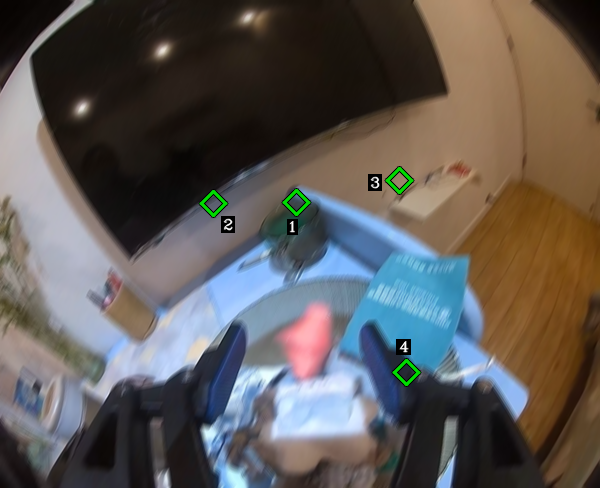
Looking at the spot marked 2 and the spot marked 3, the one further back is the spot marked 3.
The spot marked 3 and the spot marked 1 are 18.2 inches apart.
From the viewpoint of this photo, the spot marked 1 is 17.4 inches away.
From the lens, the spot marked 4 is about 2.7 inches away.
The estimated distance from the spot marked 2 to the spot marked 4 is 19.2 inches.
